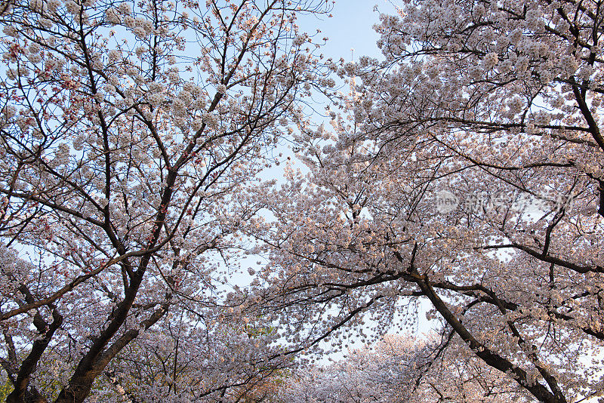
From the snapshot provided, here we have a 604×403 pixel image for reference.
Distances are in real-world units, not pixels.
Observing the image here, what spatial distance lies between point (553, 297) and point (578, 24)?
466cm

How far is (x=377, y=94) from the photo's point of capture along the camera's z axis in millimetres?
5055

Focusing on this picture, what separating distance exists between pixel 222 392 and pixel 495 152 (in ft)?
30.8

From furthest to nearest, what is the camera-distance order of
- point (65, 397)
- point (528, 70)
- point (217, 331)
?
point (217, 331) → point (65, 397) → point (528, 70)

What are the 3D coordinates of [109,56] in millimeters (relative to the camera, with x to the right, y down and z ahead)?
(-2733, -2057, 4988)

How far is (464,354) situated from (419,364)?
145 cm

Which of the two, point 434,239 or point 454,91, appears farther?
point 434,239

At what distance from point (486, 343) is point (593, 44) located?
211 inches

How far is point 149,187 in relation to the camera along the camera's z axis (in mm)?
6332

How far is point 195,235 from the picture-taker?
31.0 feet

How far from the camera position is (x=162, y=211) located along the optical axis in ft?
17.4

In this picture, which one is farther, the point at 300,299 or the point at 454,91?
the point at 300,299

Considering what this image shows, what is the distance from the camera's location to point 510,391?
341 inches

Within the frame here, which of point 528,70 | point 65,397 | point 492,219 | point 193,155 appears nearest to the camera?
point 528,70

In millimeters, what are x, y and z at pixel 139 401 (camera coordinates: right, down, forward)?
(-4099, 5051, 8836)

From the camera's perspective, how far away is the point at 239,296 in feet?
26.5

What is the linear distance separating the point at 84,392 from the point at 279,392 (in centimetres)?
1145

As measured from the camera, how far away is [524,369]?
6.92 meters

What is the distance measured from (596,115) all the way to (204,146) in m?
6.43

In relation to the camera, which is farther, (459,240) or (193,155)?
(459,240)

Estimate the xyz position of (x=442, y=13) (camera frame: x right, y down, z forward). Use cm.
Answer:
(175, -234, 436)

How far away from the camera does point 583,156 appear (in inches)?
235

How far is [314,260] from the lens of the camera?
7430 mm
